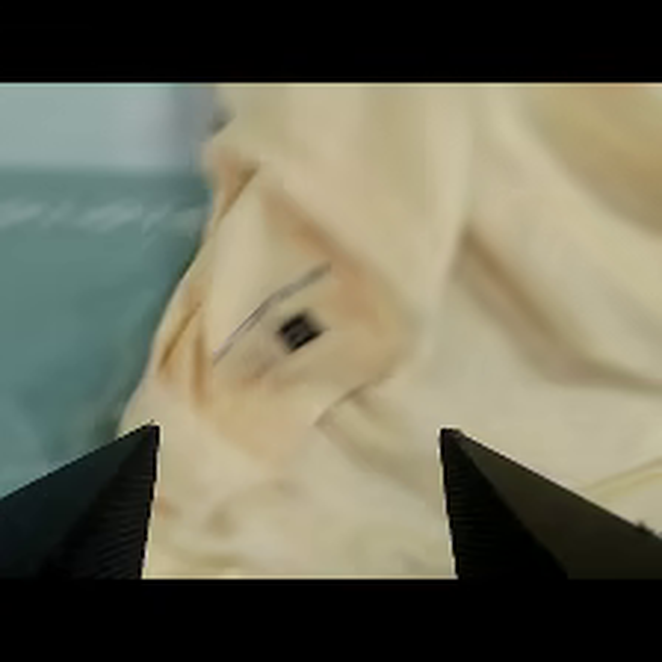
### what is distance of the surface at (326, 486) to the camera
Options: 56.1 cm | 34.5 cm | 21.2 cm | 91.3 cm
34.5 cm

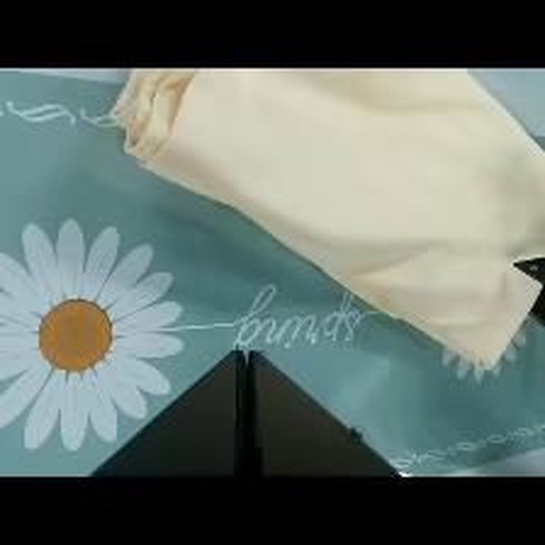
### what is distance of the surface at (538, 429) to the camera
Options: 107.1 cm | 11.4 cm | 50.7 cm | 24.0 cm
50.7 cm

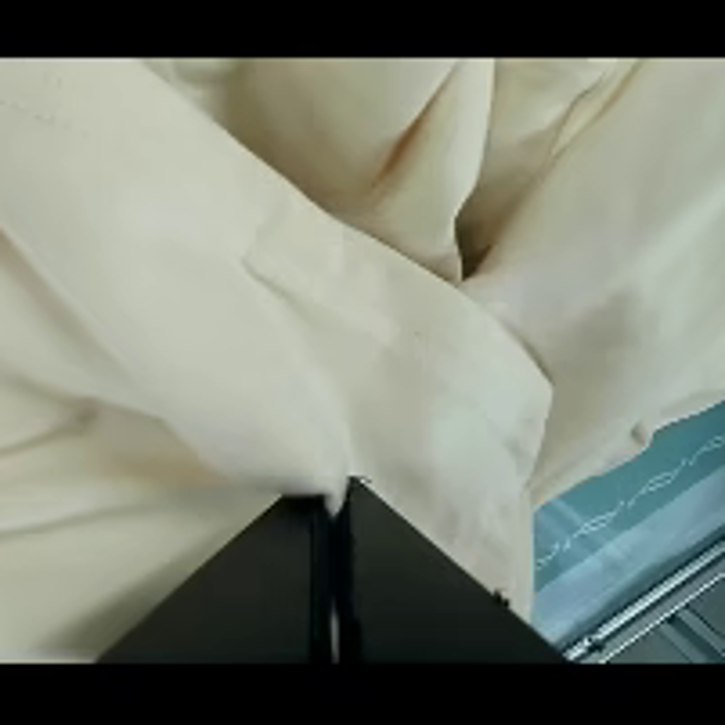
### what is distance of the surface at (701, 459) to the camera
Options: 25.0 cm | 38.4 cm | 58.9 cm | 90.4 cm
38.4 cm

